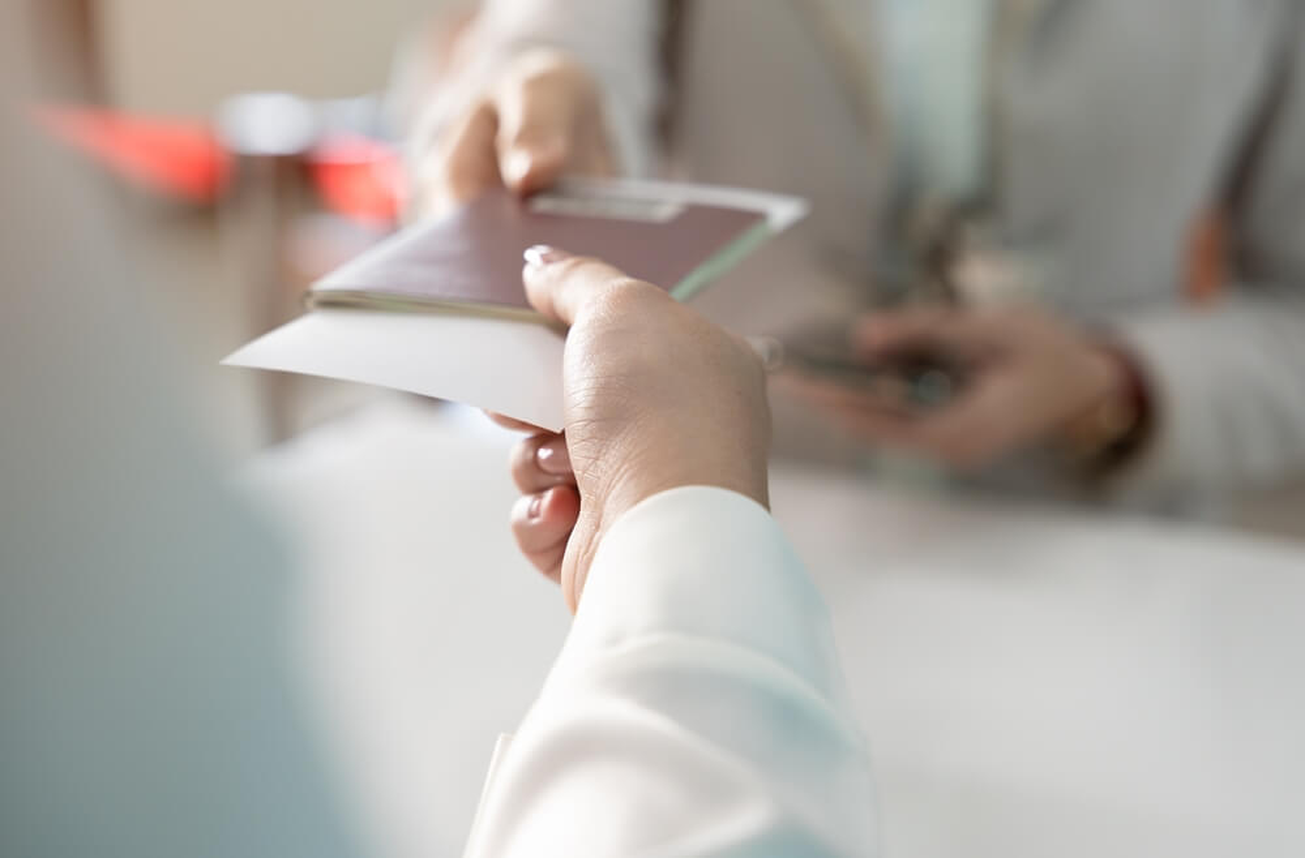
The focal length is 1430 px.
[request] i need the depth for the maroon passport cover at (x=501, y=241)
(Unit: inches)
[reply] approx. 15.6 in
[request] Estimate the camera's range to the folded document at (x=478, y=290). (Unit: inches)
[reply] approx. 14.4 in
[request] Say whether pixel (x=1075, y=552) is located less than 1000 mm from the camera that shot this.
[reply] yes
